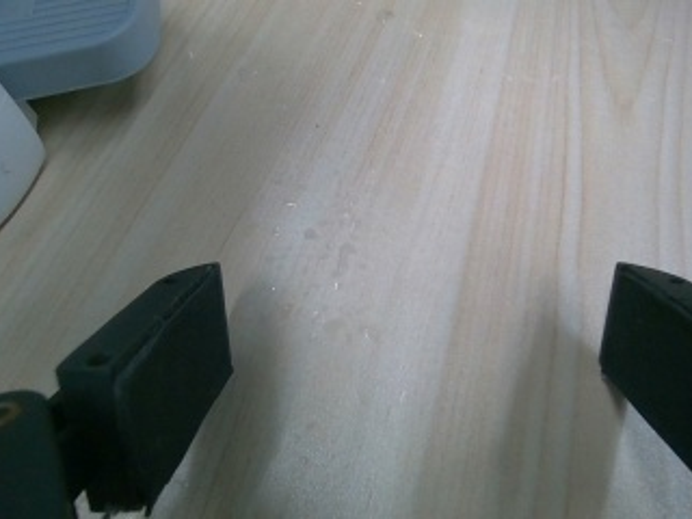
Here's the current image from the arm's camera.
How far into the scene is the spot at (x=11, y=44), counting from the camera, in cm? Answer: About 11.2 centimetres
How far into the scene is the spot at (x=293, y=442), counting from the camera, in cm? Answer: About 9.8 centimetres
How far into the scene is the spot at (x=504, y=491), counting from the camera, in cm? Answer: About 9.2 centimetres
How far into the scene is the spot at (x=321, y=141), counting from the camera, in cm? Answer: About 13.6 centimetres
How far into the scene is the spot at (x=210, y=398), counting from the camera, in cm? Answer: About 8.5 centimetres
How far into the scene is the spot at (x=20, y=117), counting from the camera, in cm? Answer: About 12.3 centimetres
